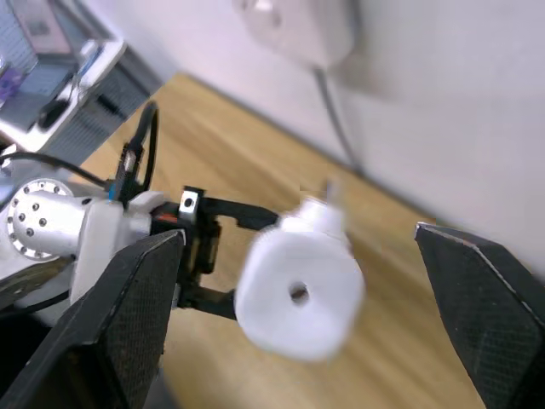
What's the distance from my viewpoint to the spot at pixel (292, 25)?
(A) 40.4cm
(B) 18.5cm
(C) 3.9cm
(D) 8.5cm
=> B
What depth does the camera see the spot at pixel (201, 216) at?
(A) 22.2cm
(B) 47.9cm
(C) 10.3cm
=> A
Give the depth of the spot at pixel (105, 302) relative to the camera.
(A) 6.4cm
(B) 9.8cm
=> A
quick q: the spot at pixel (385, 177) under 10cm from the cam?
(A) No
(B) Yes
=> A
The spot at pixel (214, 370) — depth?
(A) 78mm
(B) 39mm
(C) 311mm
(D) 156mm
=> C
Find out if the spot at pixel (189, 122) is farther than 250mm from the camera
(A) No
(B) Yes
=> B
